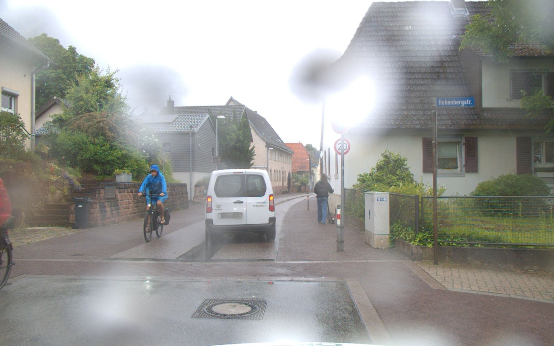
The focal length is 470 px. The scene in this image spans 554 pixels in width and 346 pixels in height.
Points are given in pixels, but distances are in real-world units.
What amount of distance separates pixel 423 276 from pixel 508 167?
12458mm

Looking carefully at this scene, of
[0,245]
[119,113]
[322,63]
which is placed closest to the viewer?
[0,245]

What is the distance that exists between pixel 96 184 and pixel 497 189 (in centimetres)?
1473

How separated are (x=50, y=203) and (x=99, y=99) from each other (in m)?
10.9

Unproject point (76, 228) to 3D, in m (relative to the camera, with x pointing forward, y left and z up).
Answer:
(14.10, 6.22, -1.68)

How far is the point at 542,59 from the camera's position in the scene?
1762 centimetres

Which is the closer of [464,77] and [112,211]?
[112,211]

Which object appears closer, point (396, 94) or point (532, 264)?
point (532, 264)

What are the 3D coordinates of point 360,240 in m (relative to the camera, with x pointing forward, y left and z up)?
(10.70, -1.81, -1.53)

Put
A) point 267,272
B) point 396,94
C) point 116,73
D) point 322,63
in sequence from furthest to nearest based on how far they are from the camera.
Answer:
point 116,73 → point 396,94 → point 267,272 → point 322,63

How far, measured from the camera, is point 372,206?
32.9ft

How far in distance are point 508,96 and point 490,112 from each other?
928 mm

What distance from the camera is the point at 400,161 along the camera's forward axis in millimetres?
16707

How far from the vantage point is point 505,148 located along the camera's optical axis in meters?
17.5

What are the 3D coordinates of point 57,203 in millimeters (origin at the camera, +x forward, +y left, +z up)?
(15871, 7625, -1068)

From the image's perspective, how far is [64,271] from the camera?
22.9 feet

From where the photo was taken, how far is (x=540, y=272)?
730 centimetres

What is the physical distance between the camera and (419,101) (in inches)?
728

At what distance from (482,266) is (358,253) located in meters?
2.18

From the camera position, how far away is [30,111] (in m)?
19.8

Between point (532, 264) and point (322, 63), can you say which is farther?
point (322, 63)

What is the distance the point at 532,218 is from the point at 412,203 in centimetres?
653

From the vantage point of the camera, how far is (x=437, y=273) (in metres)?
7.02
